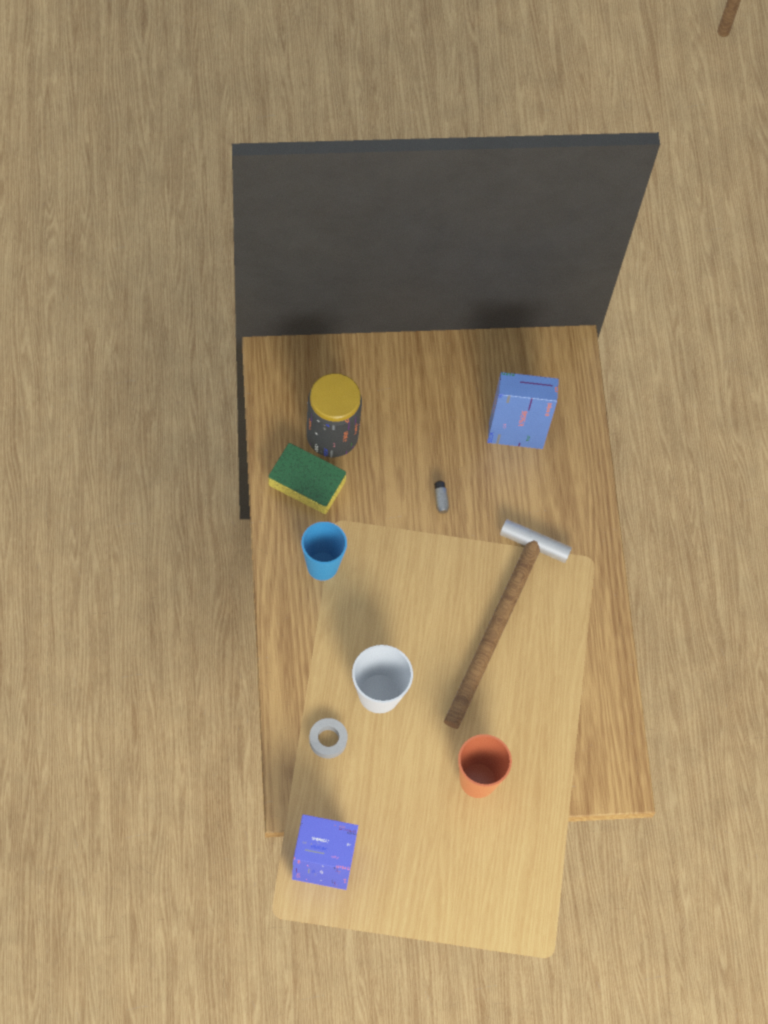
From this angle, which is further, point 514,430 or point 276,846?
point 276,846

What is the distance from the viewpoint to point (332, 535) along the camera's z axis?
3.150 m

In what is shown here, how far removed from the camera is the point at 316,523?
312.3 cm

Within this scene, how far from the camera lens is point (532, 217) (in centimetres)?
306.5

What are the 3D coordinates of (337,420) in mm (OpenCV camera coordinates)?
(-71, -139, 3151)

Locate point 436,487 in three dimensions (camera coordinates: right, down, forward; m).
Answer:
(0.082, -0.038, 3.244)

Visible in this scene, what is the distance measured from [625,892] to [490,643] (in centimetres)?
86.8

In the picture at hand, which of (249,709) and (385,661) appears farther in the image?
(249,709)

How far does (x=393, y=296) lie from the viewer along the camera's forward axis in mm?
3257

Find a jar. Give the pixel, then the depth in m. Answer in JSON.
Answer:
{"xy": [333, 415], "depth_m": 3.143}

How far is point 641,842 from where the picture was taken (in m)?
3.831

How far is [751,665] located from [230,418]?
1.126 metres

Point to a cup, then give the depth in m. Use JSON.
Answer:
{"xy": [323, 549], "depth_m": 3.195}

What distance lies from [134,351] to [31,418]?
24.9 centimetres

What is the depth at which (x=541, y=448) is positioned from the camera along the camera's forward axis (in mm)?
3296

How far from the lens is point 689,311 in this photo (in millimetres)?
4277

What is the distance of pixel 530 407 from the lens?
3.168m

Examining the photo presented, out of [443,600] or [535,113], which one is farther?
[535,113]

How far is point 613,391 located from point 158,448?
92.1 cm
